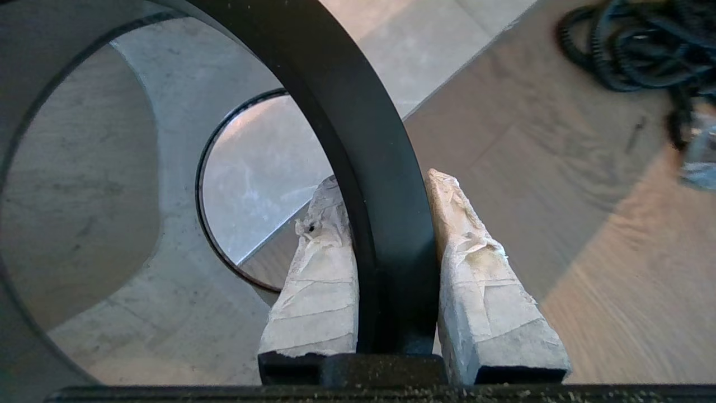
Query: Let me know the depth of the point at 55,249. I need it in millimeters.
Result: 456 mm, roughly.
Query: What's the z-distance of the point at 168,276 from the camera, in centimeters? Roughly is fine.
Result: Looks like 48 cm.
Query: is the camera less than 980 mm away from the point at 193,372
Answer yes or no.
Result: Yes.
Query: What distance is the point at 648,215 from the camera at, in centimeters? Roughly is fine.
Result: It's 68 cm away.
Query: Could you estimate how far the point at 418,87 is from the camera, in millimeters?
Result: I'd say 630 mm.
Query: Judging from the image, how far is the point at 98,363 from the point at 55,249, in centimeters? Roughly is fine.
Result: 15 cm or so.
